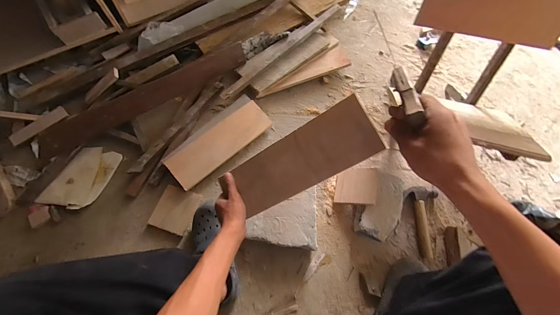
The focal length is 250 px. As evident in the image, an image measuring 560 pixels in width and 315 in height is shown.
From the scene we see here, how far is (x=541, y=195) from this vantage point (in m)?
0.824

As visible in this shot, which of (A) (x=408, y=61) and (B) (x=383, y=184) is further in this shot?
(A) (x=408, y=61)

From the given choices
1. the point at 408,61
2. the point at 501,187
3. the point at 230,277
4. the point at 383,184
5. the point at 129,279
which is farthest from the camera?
the point at 408,61

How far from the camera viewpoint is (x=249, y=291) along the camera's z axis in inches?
27.23

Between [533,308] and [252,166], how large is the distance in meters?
0.438

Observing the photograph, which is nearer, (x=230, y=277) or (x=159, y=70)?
(x=230, y=277)

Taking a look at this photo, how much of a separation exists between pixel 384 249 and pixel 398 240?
5.5 cm

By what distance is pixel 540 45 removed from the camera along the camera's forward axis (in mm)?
637

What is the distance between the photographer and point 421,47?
1003 millimetres

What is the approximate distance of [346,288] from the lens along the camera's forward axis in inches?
27.85

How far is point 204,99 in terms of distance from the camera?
2.814 ft

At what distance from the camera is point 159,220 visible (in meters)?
0.722

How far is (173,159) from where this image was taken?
0.748 m

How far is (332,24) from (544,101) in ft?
2.829

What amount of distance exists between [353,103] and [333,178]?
0.411m

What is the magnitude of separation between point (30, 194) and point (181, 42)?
2.235 ft

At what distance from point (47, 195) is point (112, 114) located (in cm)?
30.3

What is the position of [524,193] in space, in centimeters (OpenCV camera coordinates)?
(80.4, 11.8, 82.3)

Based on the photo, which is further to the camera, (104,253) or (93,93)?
(93,93)

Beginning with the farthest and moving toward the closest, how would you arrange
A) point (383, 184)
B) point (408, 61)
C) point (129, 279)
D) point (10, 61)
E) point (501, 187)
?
1. point (10, 61)
2. point (408, 61)
3. point (501, 187)
4. point (383, 184)
5. point (129, 279)

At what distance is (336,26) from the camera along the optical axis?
3.419ft

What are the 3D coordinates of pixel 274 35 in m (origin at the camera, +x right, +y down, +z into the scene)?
(-0.022, -0.463, 0.949)

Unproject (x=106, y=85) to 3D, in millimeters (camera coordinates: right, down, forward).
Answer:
(-582, -243, 839)
